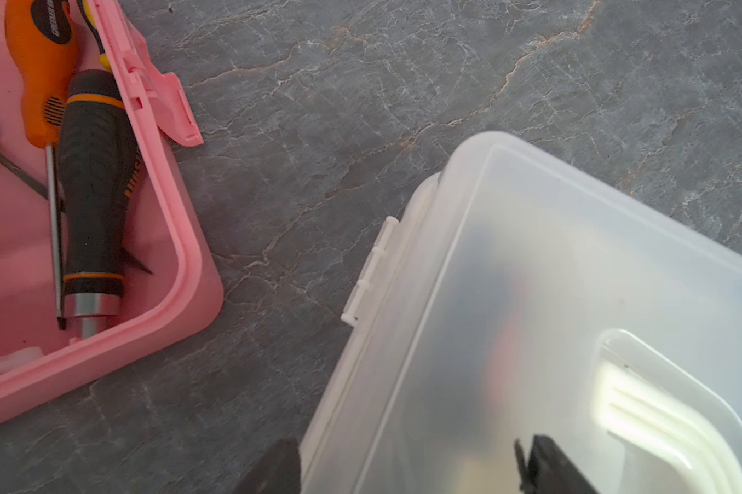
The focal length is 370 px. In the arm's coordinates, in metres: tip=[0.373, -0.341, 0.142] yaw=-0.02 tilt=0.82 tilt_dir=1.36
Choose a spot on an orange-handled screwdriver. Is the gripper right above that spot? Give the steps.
Orange-handled screwdriver: pixel (40, 32)
Spot straight below the gripper: (361, 421)
Gap right in the picture ~ -0.193 m
Gap up in the picture ~ 0.199 m
Picture right, in the arm's axes = (cos(yaw), sin(yaw)) = (cos(-0.02), sin(-0.02)) = (1.000, -0.020)
Picture up, in the arm's axes = (-sin(yaw), cos(yaw)) = (0.020, 1.000)
Move = gap right * picture right + gap up * picture up = -0.193 * (1.000, -0.020) + 0.199 * (0.020, 1.000) = (-0.189, 0.203) m
New position = tip + move = (0.373, -0.341) + (-0.189, 0.203) = (0.184, -0.138) m
Distance to move = sqrt((-0.189)**2 + 0.203**2) = 0.277 m
Lined up (within 0.02 m)? 0.277 >= 0.02, so no
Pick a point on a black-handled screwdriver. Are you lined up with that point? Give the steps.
Black-handled screwdriver: pixel (99, 164)
Spot straight below the gripper: (361, 421)
Gap right in the picture ~ -0.144 m
Gap up in the picture ~ 0.122 m
Picture right, in the arm's axes = (cos(yaw), sin(yaw)) = (cos(-0.02), sin(-0.02)) = (1.000, -0.020)
Picture up, in the arm's axes = (-sin(yaw), cos(yaw)) = (0.020, 1.000)
Move = gap right * picture right + gap up * picture up = -0.144 * (1.000, -0.020) + 0.122 * (0.020, 1.000) = (-0.142, 0.125) m
New position = tip + move = (0.373, -0.341) + (-0.142, 0.125) = (0.231, -0.216) m
Distance to move = sqrt((-0.142)**2 + 0.125**2) = 0.189 m
Lined up (within 0.02 m)? 0.189 >= 0.02, so no
